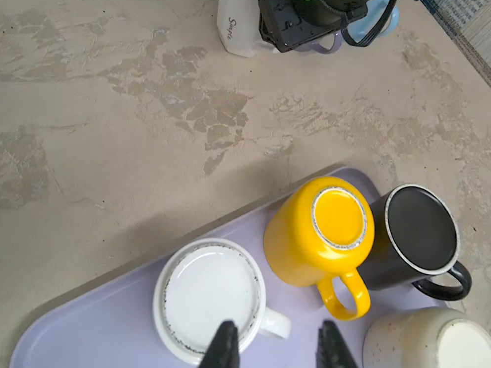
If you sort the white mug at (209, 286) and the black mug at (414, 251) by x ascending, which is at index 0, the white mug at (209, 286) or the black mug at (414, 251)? the white mug
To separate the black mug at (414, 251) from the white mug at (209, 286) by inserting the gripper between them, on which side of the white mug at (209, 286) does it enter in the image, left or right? right
